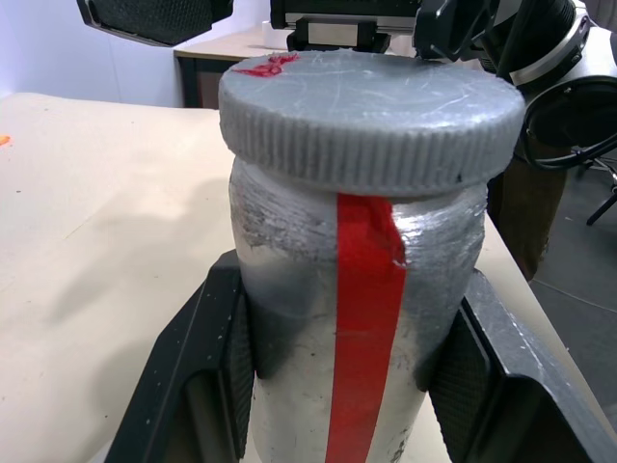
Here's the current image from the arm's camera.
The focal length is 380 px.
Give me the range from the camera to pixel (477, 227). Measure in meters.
0.061 m
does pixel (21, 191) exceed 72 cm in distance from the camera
no
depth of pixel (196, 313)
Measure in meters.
0.067 m
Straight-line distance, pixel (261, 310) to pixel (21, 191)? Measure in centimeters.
44.2 cm
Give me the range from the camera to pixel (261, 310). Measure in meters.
0.067 m
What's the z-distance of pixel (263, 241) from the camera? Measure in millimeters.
60 mm
